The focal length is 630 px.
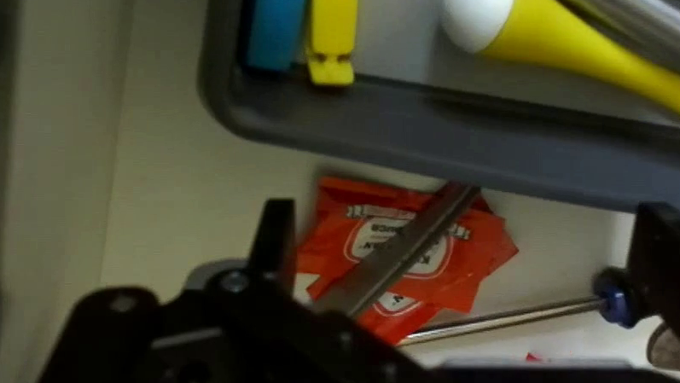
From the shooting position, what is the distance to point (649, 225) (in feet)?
0.49

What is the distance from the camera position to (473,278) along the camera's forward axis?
11.11 inches

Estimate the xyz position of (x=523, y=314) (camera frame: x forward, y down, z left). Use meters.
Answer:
(0.300, 0.058, -0.087)

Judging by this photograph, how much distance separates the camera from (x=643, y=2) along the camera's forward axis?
0.21m

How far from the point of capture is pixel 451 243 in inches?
10.73

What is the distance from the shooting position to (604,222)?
0.954 ft

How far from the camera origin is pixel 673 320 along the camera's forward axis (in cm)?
14.0

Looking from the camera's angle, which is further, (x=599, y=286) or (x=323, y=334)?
(x=599, y=286)

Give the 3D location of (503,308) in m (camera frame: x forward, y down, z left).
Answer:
(0.300, 0.055, -0.078)

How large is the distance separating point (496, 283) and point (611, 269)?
0.06 meters

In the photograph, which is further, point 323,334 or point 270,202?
point 270,202

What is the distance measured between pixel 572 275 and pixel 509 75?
0.365 ft

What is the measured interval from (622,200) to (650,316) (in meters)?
0.15

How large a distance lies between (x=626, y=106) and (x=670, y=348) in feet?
0.42

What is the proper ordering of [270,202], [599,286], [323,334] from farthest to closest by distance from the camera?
[599,286] > [270,202] > [323,334]

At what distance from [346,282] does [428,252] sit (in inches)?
1.48

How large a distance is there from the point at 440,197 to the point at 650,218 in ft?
0.40

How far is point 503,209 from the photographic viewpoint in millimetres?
275

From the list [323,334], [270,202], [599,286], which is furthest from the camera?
[599,286]

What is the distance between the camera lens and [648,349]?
12.50 inches

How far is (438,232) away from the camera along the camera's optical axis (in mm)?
264

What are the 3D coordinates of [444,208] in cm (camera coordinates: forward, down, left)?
(26.4, 0.7, -4.4)
